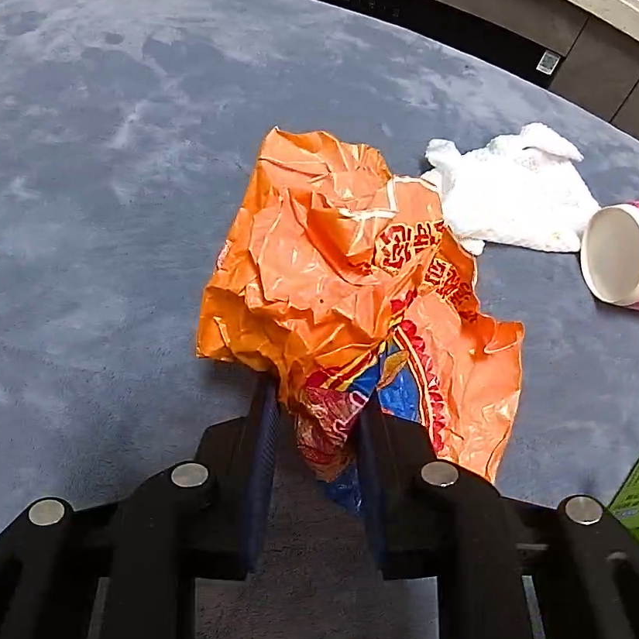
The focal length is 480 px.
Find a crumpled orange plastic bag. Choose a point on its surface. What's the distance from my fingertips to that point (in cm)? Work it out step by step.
Where the fingertips would meet: pixel (312, 385), depth ≈ 13.1 cm
Crumpled orange plastic bag: pixel (342, 260), depth ≈ 10.6 cm
Ahead = object depth - fingertip depth = 10.6 - 13.1 = -2.5 cm
Right of the fingertips ≈ 0.7 cm
Down from the fingertips ≈ -3.5 cm
Total distance = √(ahead² + right² + down²) = √((-2.5)² + 0.7² + (-3.5)²) = 4.4 cm
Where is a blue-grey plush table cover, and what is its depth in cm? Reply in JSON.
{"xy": [2, 221], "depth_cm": 17.5}
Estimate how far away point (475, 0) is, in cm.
53.0
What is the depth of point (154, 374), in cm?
15.8
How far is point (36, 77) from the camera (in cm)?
22.9
